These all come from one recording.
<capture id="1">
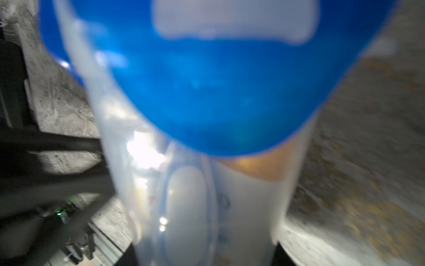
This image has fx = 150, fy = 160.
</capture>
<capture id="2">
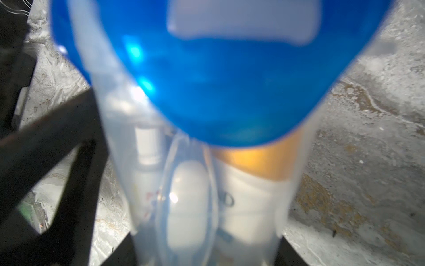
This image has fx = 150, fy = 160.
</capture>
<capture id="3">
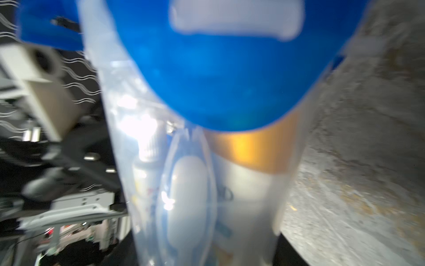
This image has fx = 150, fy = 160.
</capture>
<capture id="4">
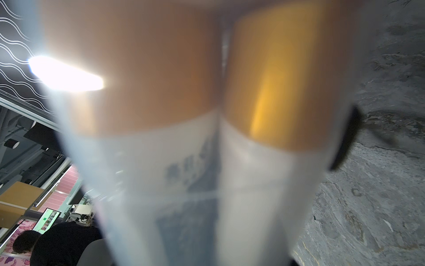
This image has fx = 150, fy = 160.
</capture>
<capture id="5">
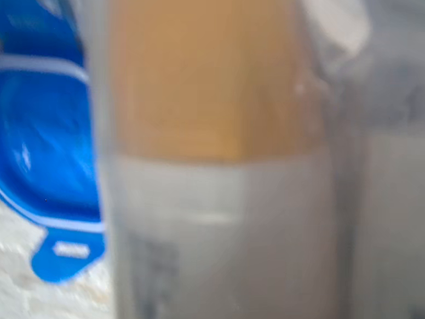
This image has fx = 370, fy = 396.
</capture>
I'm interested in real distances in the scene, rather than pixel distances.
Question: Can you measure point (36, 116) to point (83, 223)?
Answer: 52mm

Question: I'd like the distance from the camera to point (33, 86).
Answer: 185mm

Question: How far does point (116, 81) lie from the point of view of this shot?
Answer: 165mm

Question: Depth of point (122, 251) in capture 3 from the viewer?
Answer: 65mm

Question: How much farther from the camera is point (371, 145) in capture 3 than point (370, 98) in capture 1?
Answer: 79mm

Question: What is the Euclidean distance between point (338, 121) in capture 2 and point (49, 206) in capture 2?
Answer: 436mm

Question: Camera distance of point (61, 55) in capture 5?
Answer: 174mm

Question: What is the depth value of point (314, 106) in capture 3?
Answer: 196mm

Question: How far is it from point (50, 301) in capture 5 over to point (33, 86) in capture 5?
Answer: 116mm

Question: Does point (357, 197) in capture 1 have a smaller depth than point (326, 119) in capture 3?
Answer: yes

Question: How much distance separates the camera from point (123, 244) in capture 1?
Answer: 235mm

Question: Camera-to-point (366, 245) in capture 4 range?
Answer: 224mm

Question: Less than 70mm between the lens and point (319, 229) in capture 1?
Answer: no

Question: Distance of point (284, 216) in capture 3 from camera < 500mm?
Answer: yes

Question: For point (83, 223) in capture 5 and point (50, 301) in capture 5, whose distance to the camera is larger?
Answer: point (50, 301) in capture 5

